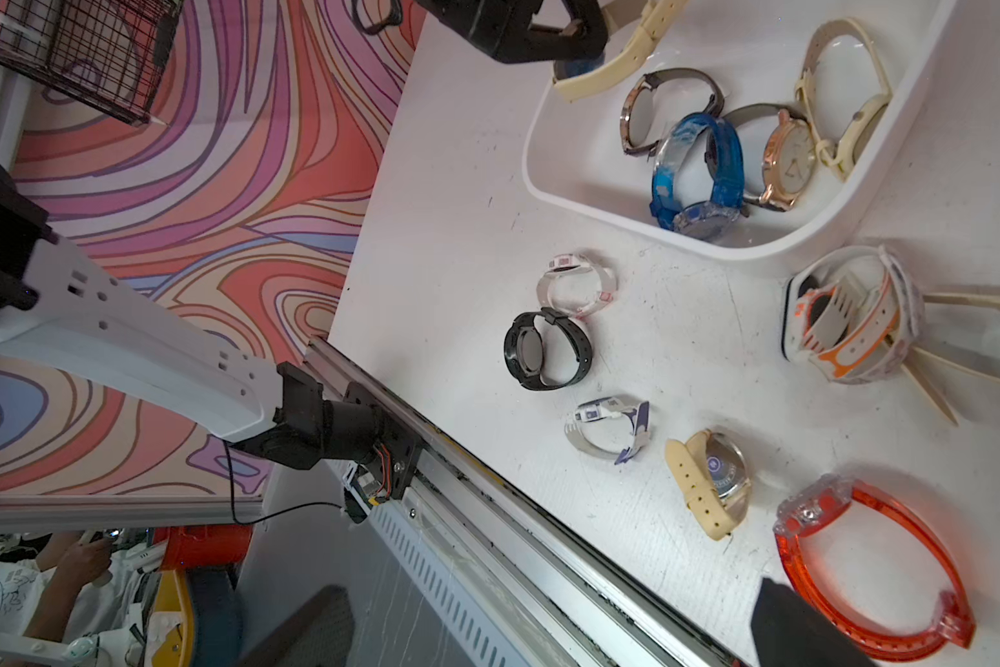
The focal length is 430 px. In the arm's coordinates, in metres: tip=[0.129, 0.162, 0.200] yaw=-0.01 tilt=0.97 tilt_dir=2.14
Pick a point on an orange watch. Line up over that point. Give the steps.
Orange watch: at (878, 570)
Going straight down, the gripper lands at: (773, 552)
Error right in the image ≈ 0.041 m
Error up in the image ≈ -0.007 m
Image right, in the arm's axes = (cos(yaw), sin(yaw)) = (cos(-0.01), sin(-0.01)) = (1.000, -0.010)
Image up, in the arm's axes = (-sin(yaw), cos(yaw)) = (0.010, 1.000)
Move = error right × image right + error up × image up = 0.041 × (1.000, -0.010) + (-0.007) × (0.010, 1.000) = (0.041, -0.007) m
Target = tip + move = (0.129, 0.162) + (0.041, -0.007) = (0.170, 0.155) m
Length of the move = √(0.041² + (-0.007)²) = 0.042 m
Already lined up (within 0.02 m)? 0.042 ≥ 0.02, so no
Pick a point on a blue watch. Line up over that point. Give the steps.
Blue watch: at (698, 163)
Going straight down, the gripper lands at: (773, 552)
Error right in the image ≈ -0.023 m
Error up in the image ≈ 0.246 m
Image right, in the arm's axes = (cos(yaw), sin(yaw)) = (cos(-0.01), sin(-0.01)) = (1.000, -0.010)
Image up, in the arm's axes = (-sin(yaw), cos(yaw)) = (0.010, 1.000)
Move = error right × image right + error up × image up = -0.023 × (1.000, -0.010) + 0.246 × (0.010, 1.000) = (-0.021, 0.246) m
Target = tip + move = (0.129, 0.162) + (-0.021, 0.246) = (0.108, 0.408) m
Length of the move = √((-0.021)² + 0.246²) = 0.247 m
Already lined up (within 0.02 m)? 0.247 ≥ 0.02, so no
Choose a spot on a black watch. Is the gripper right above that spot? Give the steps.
Black watch: at (545, 349)
Going straight down, the gripper lands at: (773, 552)
Error right in the image ≈ -0.173 m
Error up in the image ≈ 0.142 m
Image right, in the arm's axes = (cos(yaw), sin(yaw)) = (cos(-0.01), sin(-0.01)) = (1.000, -0.010)
Image up, in the arm's axes = (-sin(yaw), cos(yaw)) = (0.010, 1.000)
Move = error right × image right + error up × image up = -0.173 × (1.000, -0.010) + 0.142 × (0.010, 1.000) = (-0.172, 0.144) m
Target = tip + move = (0.129, 0.162) + (-0.172, 0.144) = (-0.043, 0.306) m
Length of the move = √((-0.172)² + 0.144²) = 0.224 m
Lined up (within 0.02 m)? 0.224 ≥ 0.02, so no
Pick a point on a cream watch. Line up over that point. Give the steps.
Cream watch: at (844, 88)
Going straight down, the gripper lands at: (773, 552)
Error right in the image ≈ 0.069 m
Error up in the image ≈ 0.245 m
Image right, in the arm's axes = (cos(yaw), sin(yaw)) = (cos(-0.01), sin(-0.01)) = (1.000, -0.010)
Image up, in the arm's axes = (-sin(yaw), cos(yaw)) = (0.010, 1.000)
Move = error right × image right + error up × image up = 0.069 × (1.000, -0.010) + 0.245 × (0.010, 1.000) = (0.071, 0.244) m
Target = tip + move = (0.129, 0.162) + (0.071, 0.244) = (0.200, 0.406) m
Length of the move = √(0.071² + 0.244²) = 0.254 m
Already lined up (within 0.02 m)? 0.254 ≥ 0.02, so no
